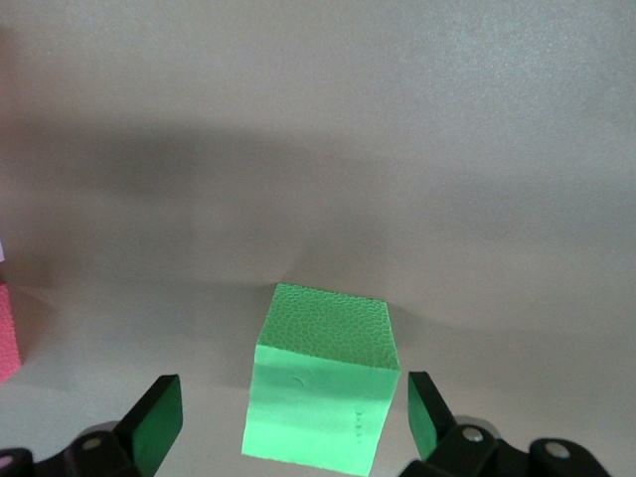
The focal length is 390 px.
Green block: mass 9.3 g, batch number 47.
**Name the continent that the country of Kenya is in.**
Kenya is in Africa.

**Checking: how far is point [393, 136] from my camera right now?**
0.182 metres.

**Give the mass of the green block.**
9.3 g

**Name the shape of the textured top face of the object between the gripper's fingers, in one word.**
Quadrilateral

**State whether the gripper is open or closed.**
The gripper is open.

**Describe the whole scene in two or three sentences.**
A bright green block sits on a plain grey surface between the two black fingers of a gripper, which have green inner pads. Part of a pink block and a sliver of something pale lilac show at the left edge. Soft shadows fall across the surface.

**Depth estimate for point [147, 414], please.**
0.119 metres.

